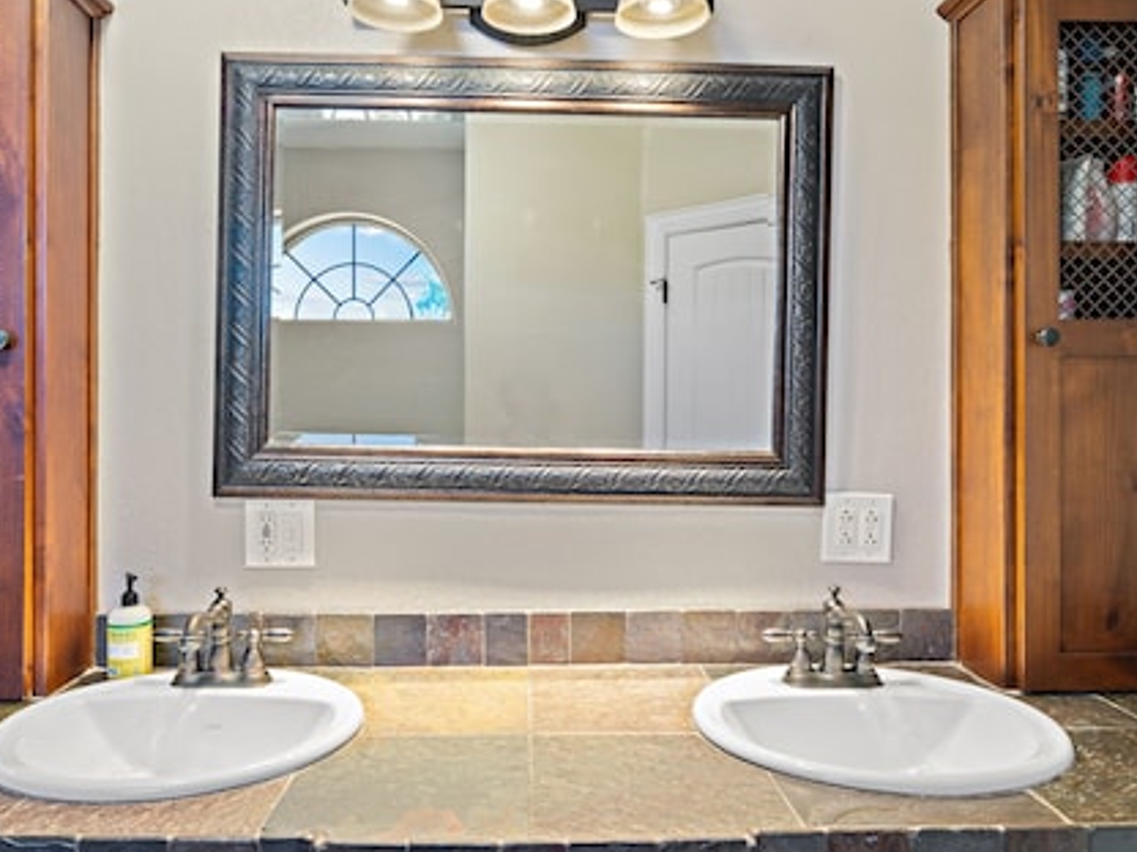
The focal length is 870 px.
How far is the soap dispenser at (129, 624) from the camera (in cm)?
146.5
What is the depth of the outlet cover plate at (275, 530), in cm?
156.2
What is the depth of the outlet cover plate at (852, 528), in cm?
158.4
